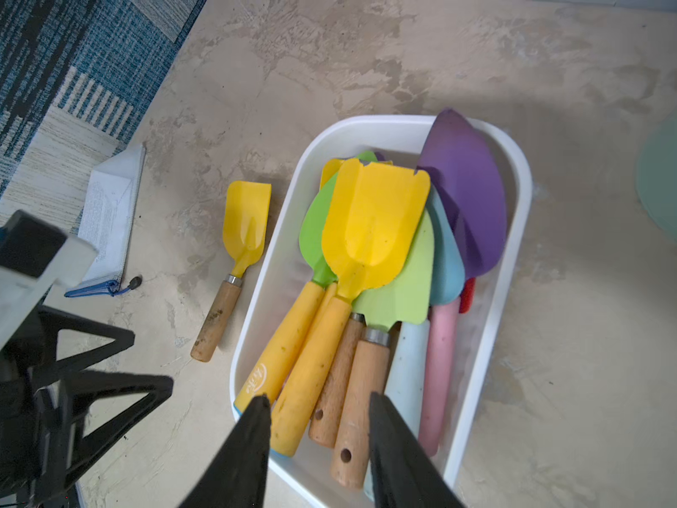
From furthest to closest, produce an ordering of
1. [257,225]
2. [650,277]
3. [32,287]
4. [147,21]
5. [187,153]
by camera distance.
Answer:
[147,21], [187,153], [257,225], [650,277], [32,287]

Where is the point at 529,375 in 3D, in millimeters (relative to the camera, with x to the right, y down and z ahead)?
(129, 77, 207)

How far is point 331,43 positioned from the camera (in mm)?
343

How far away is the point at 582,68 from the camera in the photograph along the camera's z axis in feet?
0.763

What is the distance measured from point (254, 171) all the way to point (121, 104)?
39.5cm

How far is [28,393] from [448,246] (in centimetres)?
27.9

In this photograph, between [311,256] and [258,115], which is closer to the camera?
[311,256]

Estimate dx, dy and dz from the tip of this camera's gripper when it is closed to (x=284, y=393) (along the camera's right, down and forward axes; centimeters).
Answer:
(-3.1, 3.9, 9.9)

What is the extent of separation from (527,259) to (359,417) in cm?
15.9

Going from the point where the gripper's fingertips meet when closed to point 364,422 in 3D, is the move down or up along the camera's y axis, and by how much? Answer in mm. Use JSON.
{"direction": "down", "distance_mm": 49}

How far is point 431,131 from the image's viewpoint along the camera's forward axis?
0.200 metres

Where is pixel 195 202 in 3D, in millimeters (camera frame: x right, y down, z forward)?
(-202, -67, 386)

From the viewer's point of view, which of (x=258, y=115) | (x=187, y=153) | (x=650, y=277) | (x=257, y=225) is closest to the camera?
(x=650, y=277)

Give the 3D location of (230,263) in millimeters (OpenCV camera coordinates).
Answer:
(-130, 11, 335)

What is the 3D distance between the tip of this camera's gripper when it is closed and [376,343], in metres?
0.107

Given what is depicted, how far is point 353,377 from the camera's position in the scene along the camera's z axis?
0.194 metres

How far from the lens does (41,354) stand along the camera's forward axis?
0.186 metres

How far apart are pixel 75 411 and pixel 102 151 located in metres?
0.558

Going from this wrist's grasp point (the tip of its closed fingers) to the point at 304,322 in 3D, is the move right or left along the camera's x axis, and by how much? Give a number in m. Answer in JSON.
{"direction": "left", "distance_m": 0.020}

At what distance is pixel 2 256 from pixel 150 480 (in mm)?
296

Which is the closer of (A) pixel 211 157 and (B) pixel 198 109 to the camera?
(A) pixel 211 157

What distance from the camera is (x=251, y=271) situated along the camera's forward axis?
32.1 centimetres

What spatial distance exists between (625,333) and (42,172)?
79.3 cm

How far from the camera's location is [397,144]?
0.231 metres

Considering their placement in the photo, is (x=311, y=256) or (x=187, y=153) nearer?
(x=311, y=256)

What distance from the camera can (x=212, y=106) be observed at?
0.417 metres

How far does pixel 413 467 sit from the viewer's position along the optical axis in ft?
0.216
